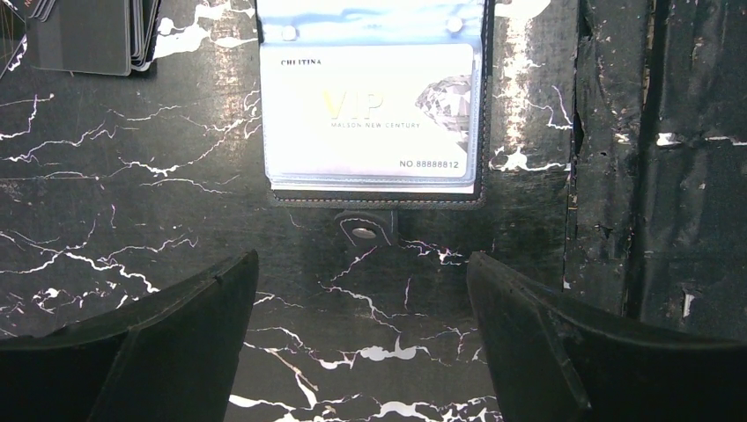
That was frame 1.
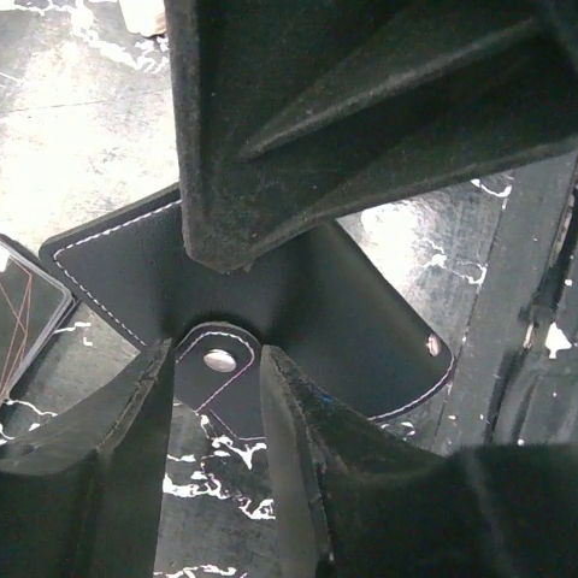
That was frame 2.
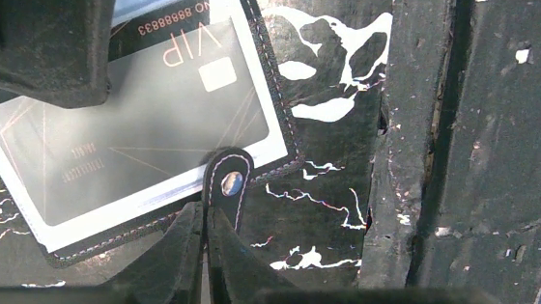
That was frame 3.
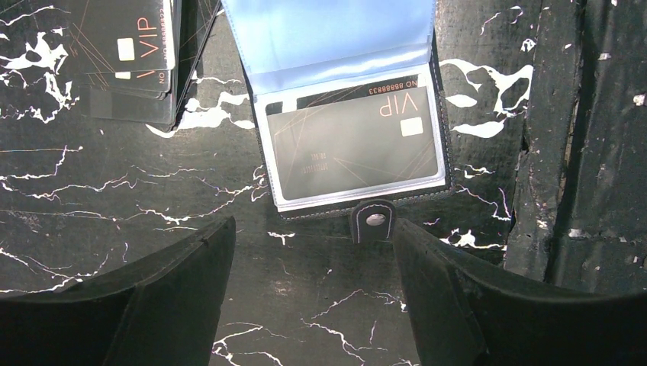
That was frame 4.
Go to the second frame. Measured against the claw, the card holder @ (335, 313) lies right.
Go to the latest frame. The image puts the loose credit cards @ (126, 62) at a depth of 173 mm.
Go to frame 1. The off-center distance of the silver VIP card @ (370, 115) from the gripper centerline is 4 mm to the right.
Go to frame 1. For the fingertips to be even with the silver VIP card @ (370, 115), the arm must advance 56 mm.
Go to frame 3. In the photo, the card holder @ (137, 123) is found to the left of the gripper.
